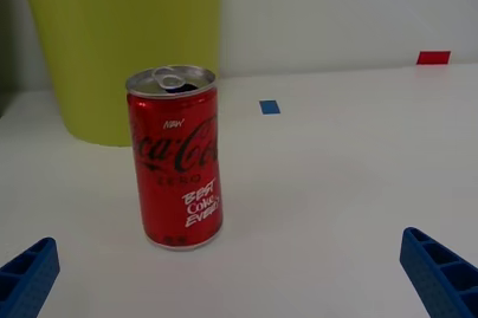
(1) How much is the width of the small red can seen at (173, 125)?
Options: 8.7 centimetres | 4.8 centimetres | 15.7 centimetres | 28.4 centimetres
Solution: 4.8 centimetres
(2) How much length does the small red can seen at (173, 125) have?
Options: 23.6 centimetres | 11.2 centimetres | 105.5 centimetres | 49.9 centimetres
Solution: 11.2 centimetres
